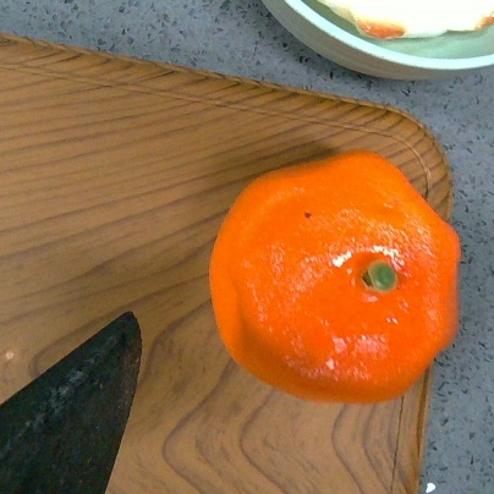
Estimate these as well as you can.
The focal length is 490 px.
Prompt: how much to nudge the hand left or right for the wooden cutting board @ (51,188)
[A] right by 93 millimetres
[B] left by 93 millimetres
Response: B

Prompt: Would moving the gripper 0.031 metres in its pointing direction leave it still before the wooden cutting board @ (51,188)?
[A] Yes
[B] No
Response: A

